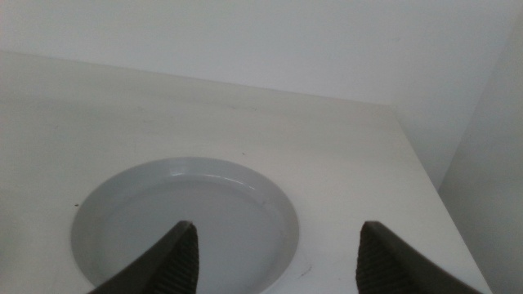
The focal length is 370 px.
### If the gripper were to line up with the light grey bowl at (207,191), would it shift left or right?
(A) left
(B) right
A

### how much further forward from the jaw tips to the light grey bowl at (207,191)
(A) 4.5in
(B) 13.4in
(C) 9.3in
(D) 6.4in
C

